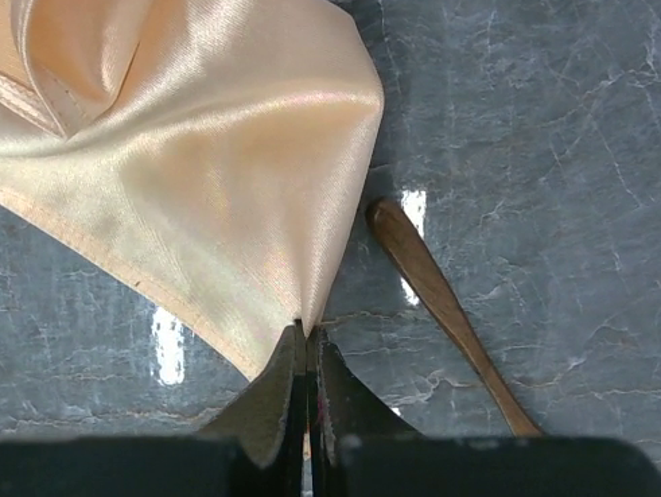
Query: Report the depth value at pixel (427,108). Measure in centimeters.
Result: approximately 16.3 centimetres
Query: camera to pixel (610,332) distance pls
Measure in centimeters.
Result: approximately 17.6 centimetres
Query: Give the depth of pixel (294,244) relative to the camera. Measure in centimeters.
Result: approximately 15.8 centimetres
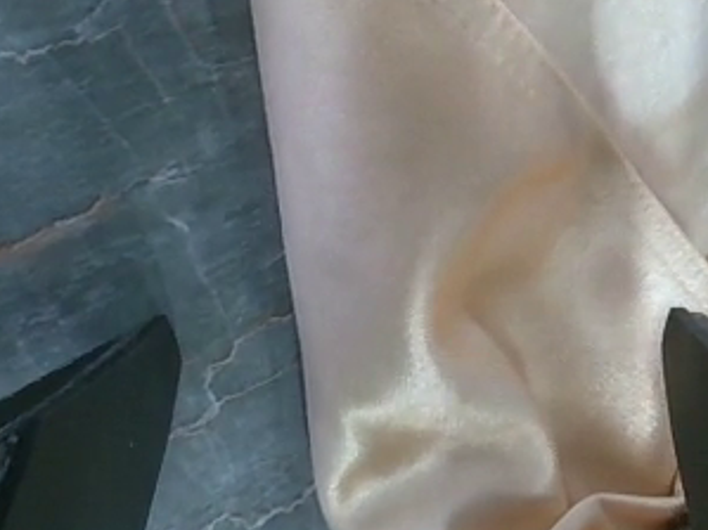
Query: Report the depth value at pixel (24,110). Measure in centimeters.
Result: approximately 13.7 centimetres
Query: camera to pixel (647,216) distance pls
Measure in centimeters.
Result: approximately 18.1 centimetres
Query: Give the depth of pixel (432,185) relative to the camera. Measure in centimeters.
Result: approximately 15.8 centimetres
